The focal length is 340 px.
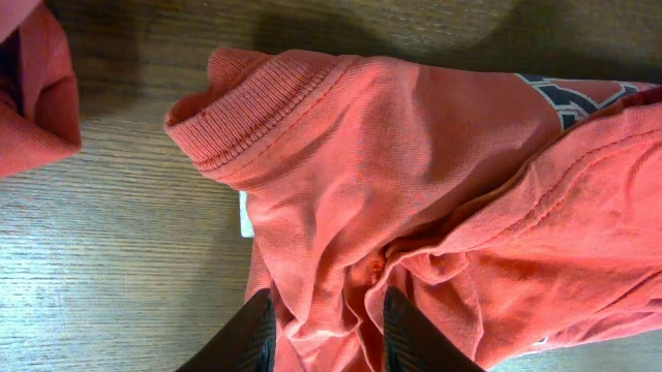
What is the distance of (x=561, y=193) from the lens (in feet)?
0.42

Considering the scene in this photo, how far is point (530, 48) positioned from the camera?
0.469 feet

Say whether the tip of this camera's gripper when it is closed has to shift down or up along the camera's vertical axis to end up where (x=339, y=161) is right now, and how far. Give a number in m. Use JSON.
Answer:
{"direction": "up", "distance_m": 0.042}

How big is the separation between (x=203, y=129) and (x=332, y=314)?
0.272 ft

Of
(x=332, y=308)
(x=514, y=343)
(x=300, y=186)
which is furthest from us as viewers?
(x=514, y=343)

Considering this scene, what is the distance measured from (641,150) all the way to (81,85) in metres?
0.21

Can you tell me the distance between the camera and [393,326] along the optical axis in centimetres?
8.0

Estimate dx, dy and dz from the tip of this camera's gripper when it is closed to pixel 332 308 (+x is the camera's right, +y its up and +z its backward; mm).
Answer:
(1, -13, -33)

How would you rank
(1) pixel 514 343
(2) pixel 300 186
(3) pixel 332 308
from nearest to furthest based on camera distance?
(2) pixel 300 186
(3) pixel 332 308
(1) pixel 514 343

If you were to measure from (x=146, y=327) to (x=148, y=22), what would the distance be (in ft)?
0.42

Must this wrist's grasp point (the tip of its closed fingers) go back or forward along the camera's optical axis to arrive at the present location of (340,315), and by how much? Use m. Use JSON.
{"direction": "forward", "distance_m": 0.037}

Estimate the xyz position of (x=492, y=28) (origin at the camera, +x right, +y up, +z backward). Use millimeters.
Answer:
(66, 65, -137)

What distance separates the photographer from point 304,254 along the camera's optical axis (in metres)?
0.11

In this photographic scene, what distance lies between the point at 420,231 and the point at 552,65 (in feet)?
0.32

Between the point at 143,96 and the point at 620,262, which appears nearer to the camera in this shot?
the point at 143,96

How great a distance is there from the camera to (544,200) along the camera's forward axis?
0.423ft

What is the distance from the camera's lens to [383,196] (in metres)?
0.12

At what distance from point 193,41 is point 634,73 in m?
0.20

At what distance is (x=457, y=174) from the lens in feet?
0.39

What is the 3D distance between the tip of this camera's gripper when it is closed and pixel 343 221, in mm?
31

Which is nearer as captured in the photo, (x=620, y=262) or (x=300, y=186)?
(x=300, y=186)

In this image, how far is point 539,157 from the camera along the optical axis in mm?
124

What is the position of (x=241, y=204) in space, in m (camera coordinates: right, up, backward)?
(-0.038, -0.007, -0.142)

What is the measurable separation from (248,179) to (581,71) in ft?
0.52

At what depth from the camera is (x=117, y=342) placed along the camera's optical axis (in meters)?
0.15

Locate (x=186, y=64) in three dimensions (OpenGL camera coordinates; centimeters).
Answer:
(-5.2, 4.4, -11.9)

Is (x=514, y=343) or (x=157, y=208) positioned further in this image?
(x=514, y=343)
